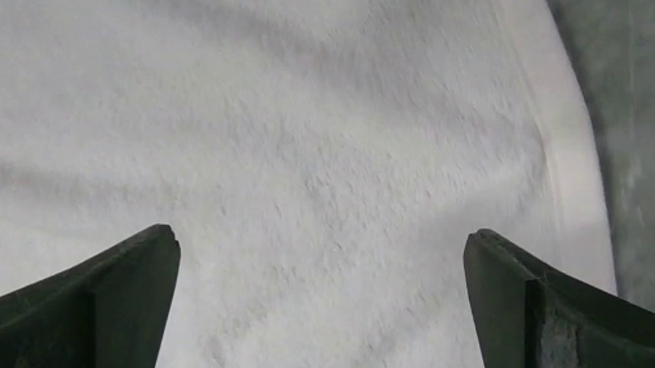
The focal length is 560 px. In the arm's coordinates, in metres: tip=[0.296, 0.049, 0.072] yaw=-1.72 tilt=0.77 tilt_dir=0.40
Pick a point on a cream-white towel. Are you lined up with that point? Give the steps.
Cream-white towel: at (230, 51)
Where the gripper would land if lowered vertically: (410, 183)
Gap right in the picture ≈ -0.079 m
Gap up in the picture ≈ 0.047 m
Picture right, in the arm's axes = (cos(yaw), sin(yaw)) = (cos(-1.72), sin(-1.72)) = (-0.149, -0.989)
Picture up, in the arm's axes = (-sin(yaw), cos(yaw)) = (0.989, -0.149)
Move = gap right * picture right + gap up * picture up = -0.079 * (-0.149, -0.989) + 0.047 * (0.989, -0.149) = (0.058, 0.071) m
Goal = tip + move = (0.296, 0.049) + (0.058, 0.071) = (0.354, 0.120) m
Distance to move = sqrt(0.058^2 + 0.071^2) = 0.092 m
Lined up (within 0.02 m)? 0.092 >= 0.02, so no
